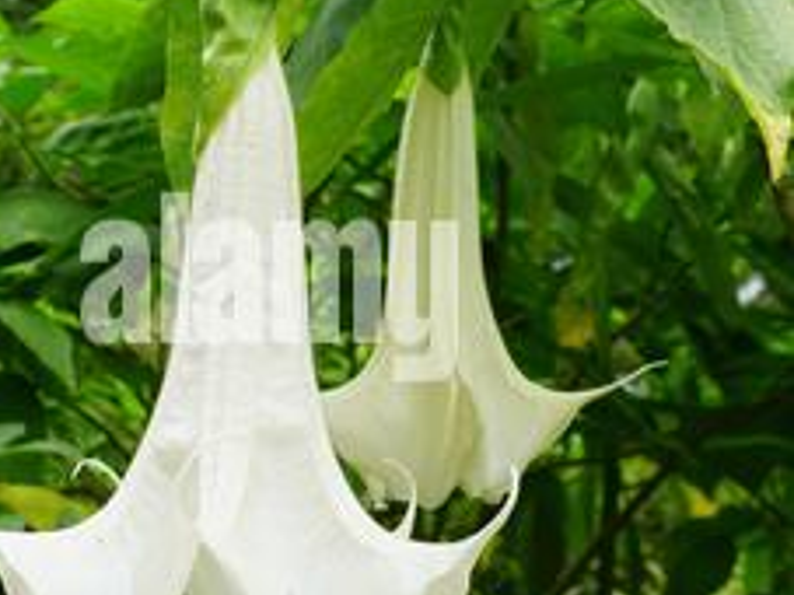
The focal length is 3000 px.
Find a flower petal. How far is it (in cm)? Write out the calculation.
Pixel: (463, 344)
Endpoints: (428, 78), (449, 495)
Apparent span = √((449 − 428)² + (495 − 78)²) = 418 px
True span ≈ 15.6 cm
Distance = focal length × true span ÷ apparent span = 3000 × 15.6 ÷ 418 = 112.0 cm
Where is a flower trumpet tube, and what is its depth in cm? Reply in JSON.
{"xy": [285, 463], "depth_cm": 97.1}
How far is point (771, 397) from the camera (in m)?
1.614
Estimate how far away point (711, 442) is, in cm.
161.3
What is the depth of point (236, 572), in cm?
95.1
